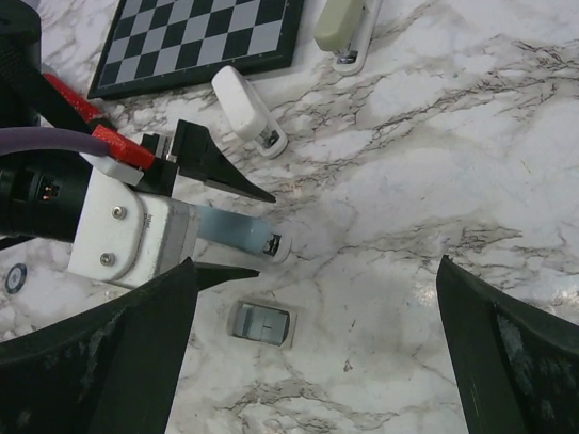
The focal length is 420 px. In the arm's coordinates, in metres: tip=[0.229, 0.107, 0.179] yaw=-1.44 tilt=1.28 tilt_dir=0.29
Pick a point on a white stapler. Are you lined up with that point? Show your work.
White stapler: pixel (248, 109)
Where the gripper would land if lowered straight down: (436, 325)
Gap right in the image ≈ -0.130 m
Gap up in the image ≈ 0.185 m
Image right, in the arm's axes = (cos(yaw), sin(yaw)) = (cos(-1.44), sin(-1.44)) = (0.130, -0.991)
Image up, in the arm's axes = (-sin(yaw), cos(yaw)) = (0.991, 0.130)
Move = gap right × image right + gap up × image up = -0.130 × (0.130, -0.991) + 0.185 × (0.991, 0.130) = (0.166, 0.153) m
New position = tip + move = (0.229, 0.107) + (0.166, 0.153) = (0.395, 0.260) m
Length of the move = √(0.166² + 0.153²) = 0.226 m
Lined up (within 0.02 m)? 0.226 ≥ 0.02, so no
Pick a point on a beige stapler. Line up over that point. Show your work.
Beige stapler: pixel (349, 4)
Where the gripper would land if lowered straight down: (436, 325)
Gap right in the image ≈ -0.034 m
Gap up in the image ≈ 0.259 m
Image right, in the arm's axes = (cos(yaw), sin(yaw)) = (cos(-1.44), sin(-1.44)) = (0.130, -0.991)
Image up, in the arm's axes = (-sin(yaw), cos(yaw)) = (0.991, 0.130)
Move = gap right × image right + gap up × image up = -0.034 × (0.130, -0.991) + 0.259 × (0.991, 0.130) = (0.252, 0.067) m
New position = tip + move = (0.229, 0.107) + (0.252, 0.067) = (0.481, 0.174) m
Length of the move = √(0.252² + 0.067²) = 0.261 m
Lined up already (within 0.02 m)? 0.261 ≥ 0.02, so no
